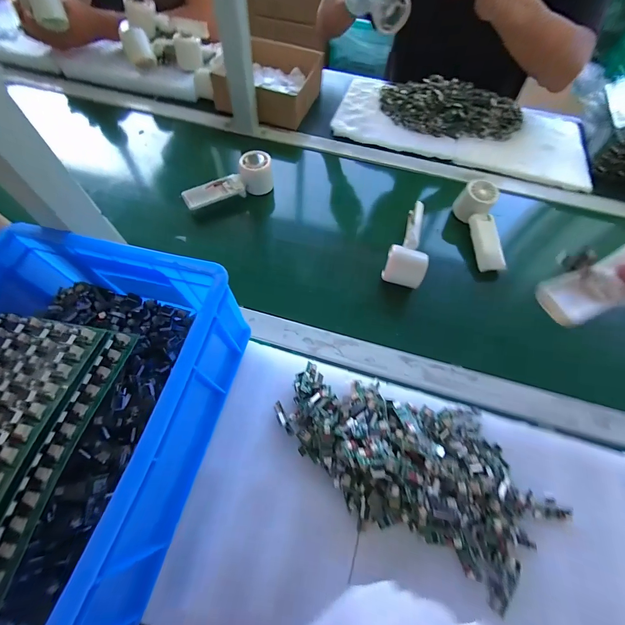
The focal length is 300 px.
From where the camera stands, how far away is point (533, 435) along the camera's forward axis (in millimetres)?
357

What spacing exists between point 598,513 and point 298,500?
30.8cm

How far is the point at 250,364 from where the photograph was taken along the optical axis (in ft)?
1.20

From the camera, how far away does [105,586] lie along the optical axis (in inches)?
8.01

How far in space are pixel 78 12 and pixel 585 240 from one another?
1.20m

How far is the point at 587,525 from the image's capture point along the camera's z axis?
0.985 feet

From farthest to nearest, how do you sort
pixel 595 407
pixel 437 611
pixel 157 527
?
pixel 595 407, pixel 157 527, pixel 437 611

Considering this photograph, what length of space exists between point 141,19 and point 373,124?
0.56 metres

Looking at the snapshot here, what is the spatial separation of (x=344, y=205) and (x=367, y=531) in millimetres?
824

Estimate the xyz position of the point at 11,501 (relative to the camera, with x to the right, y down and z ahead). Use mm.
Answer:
(-213, 134, 211)

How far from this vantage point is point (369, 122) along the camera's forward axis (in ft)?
2.18

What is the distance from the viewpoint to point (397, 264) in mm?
447

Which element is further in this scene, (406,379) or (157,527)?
(406,379)

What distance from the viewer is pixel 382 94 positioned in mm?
724

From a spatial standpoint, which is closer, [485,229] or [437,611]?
[437,611]

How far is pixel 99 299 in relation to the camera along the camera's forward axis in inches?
14.43

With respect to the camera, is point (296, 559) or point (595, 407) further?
point (595, 407)

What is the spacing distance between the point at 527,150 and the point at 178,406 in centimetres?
80.3

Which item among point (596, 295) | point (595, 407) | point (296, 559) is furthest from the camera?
point (595, 407)

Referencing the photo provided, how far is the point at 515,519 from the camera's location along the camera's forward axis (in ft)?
0.97

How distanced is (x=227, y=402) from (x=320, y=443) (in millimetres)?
114

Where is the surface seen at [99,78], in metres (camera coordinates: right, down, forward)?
(-0.523, -0.574, 0.730)

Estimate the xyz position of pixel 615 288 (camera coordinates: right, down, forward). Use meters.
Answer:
(0.322, -0.026, 0.317)
